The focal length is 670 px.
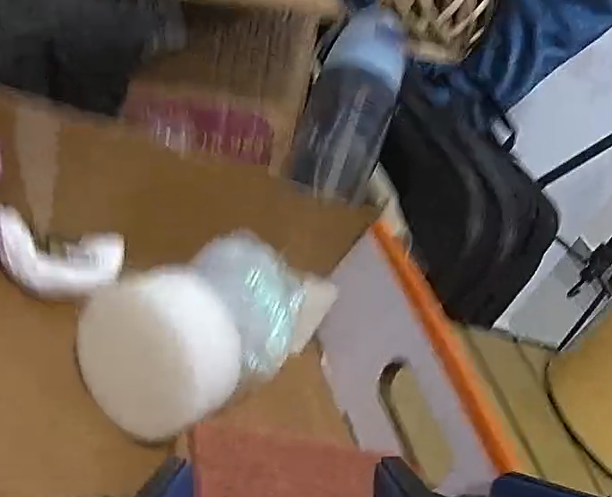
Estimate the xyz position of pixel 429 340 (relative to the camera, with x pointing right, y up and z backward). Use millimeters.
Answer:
(55, -40, -290)

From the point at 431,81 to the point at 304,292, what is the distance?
522mm

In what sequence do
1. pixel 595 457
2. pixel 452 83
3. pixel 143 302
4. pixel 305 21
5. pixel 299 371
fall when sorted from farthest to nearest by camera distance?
1. pixel 452 83
2. pixel 305 21
3. pixel 595 457
4. pixel 299 371
5. pixel 143 302

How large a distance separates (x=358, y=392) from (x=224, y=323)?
9.9 cm

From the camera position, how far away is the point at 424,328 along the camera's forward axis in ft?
0.97

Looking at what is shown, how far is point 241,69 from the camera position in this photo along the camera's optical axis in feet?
1.62

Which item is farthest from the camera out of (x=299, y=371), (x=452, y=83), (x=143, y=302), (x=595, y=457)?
(x=452, y=83)

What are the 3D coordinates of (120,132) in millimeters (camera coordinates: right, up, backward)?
(-80, 51, -281)

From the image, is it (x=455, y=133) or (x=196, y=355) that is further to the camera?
(x=455, y=133)

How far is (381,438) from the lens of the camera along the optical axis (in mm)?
293

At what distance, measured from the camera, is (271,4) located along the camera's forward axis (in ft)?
1.33

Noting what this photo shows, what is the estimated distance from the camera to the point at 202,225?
318 mm

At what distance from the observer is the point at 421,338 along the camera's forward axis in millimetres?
295

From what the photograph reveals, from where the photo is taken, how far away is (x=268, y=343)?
0.26 meters

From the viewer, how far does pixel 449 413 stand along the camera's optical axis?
26.6 centimetres

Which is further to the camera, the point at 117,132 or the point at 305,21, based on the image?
the point at 305,21

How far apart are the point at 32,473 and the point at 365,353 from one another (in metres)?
0.17

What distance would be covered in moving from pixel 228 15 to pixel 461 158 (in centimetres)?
20.3

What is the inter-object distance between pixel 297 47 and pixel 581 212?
921 mm

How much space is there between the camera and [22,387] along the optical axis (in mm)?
232

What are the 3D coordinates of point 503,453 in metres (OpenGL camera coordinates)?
(0.076, -0.077, -0.239)

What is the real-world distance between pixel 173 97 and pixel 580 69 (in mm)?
822

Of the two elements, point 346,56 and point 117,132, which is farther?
point 346,56
